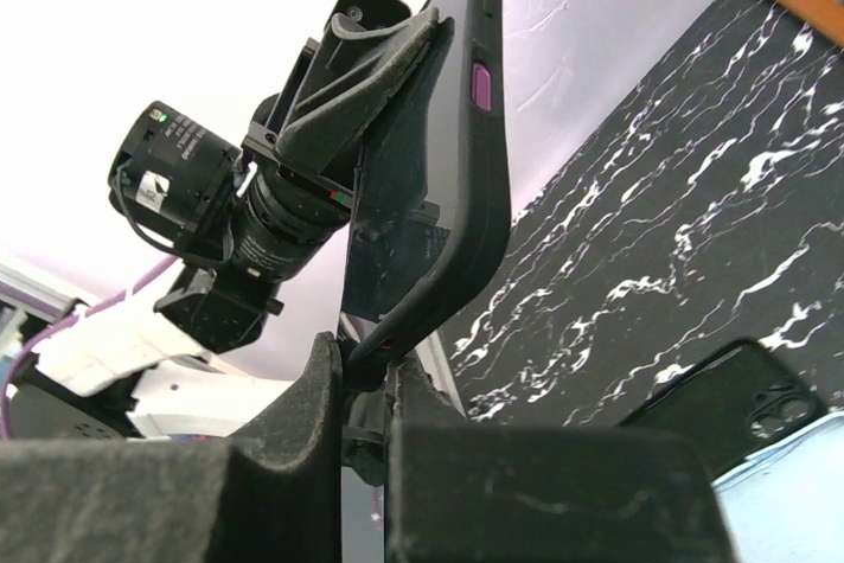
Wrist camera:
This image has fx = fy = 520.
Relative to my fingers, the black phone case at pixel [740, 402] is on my right.
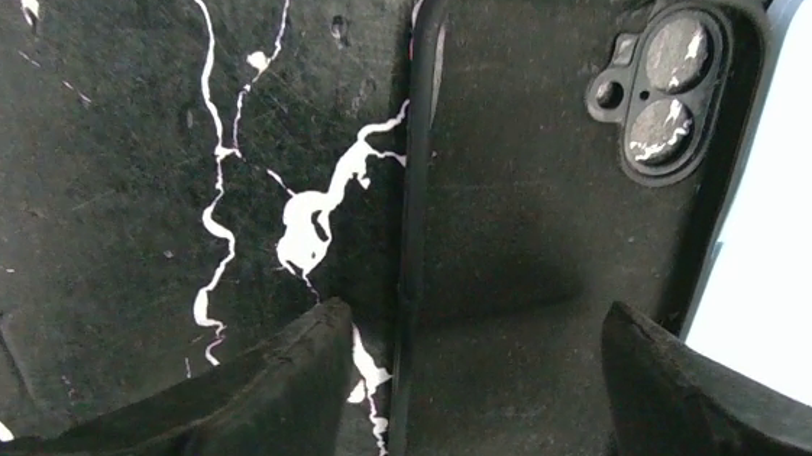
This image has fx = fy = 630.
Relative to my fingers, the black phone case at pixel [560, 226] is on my right.
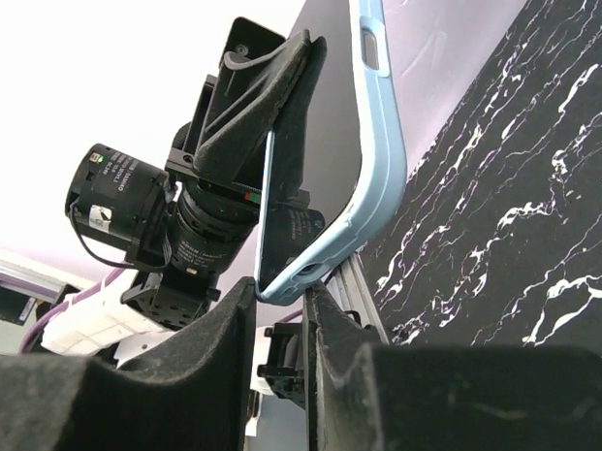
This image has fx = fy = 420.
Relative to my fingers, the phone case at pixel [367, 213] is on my right.
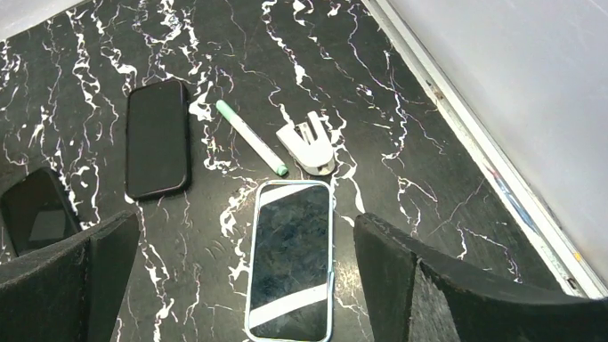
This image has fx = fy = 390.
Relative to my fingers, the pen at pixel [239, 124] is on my left.
